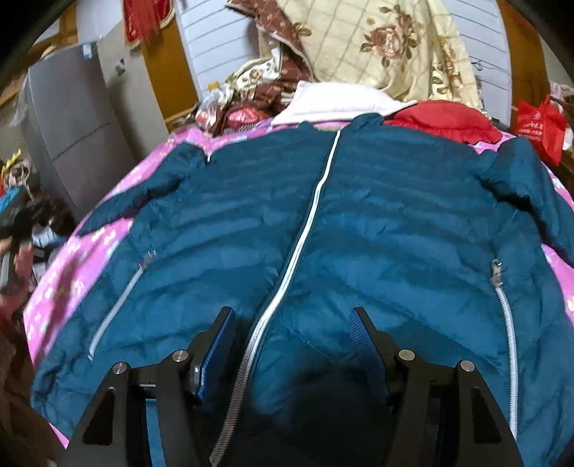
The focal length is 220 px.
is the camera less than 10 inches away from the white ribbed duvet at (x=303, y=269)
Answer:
not found
Point to the dark teal puffer jacket.
Answer:
(x=358, y=223)
Of the two, the spot at pixel (x=208, y=244) and the spot at pixel (x=149, y=100), which one is farther back?
Answer:
the spot at pixel (x=149, y=100)
